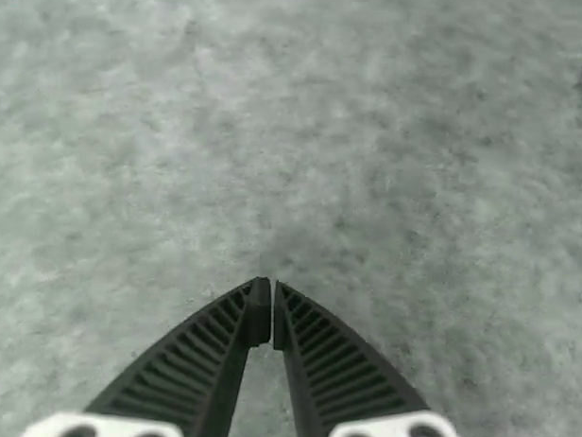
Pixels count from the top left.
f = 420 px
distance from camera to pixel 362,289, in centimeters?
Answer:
13.7
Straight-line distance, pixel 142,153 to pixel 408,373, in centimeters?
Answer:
11.2
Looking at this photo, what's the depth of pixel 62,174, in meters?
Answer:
0.142
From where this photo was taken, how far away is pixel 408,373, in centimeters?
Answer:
13.4
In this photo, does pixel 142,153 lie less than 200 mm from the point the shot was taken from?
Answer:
yes
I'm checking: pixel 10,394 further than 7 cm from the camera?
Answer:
yes
